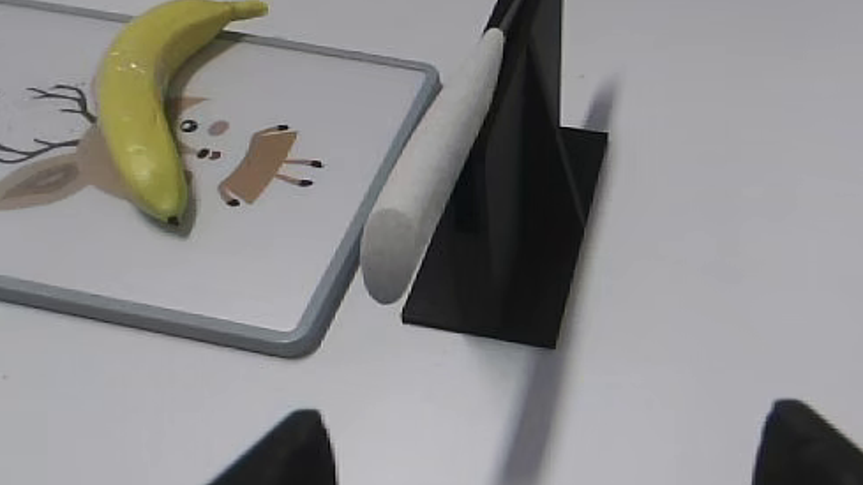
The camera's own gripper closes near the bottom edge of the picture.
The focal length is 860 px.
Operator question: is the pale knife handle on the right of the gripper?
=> No.
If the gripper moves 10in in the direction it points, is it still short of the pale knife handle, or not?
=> No.
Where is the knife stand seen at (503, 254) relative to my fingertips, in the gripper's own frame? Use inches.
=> Left: 0.7in; down: 3.0in; forward: 10.7in.
